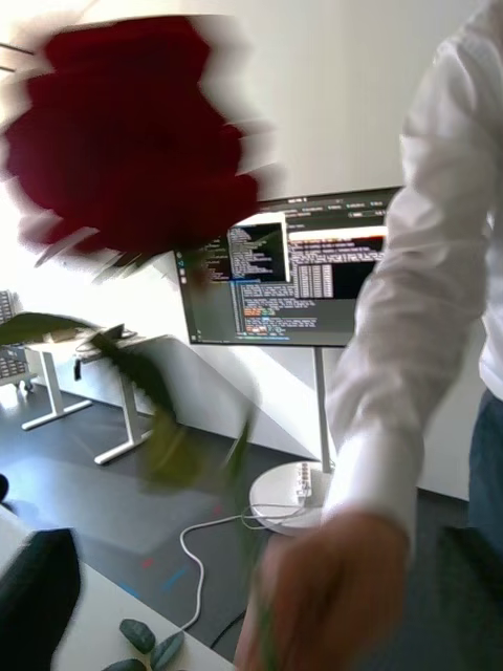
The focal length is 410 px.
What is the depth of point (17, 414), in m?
3.64
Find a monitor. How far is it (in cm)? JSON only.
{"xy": [299, 271], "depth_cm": 171.7}
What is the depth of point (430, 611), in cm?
133.9
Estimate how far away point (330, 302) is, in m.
1.72
